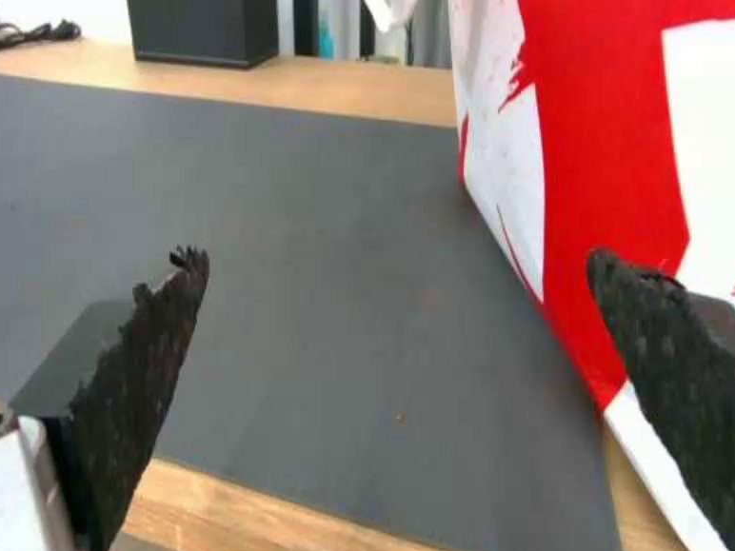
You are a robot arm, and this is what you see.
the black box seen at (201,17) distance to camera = 69.4 centimeters
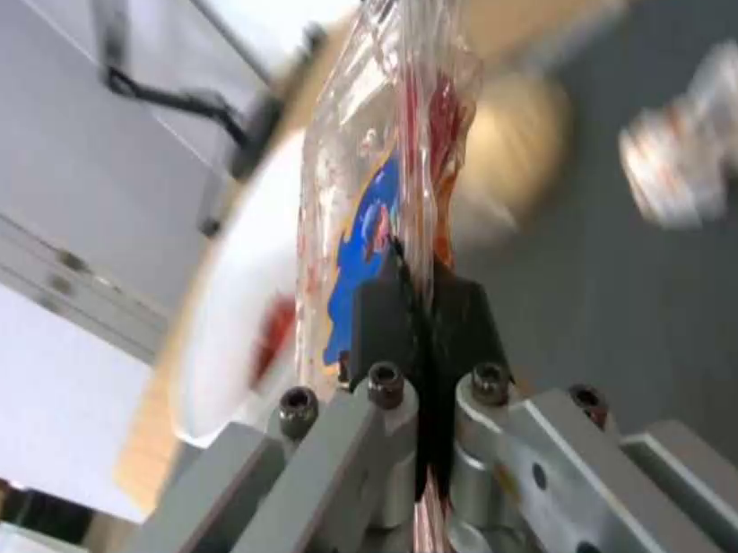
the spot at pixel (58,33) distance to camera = 104.4 centimeters
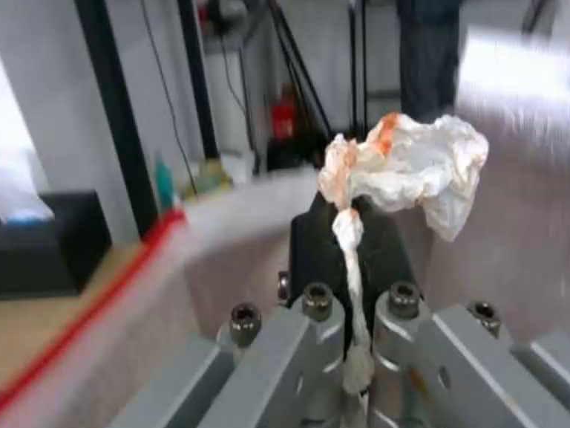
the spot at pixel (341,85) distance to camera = 284.7 centimeters
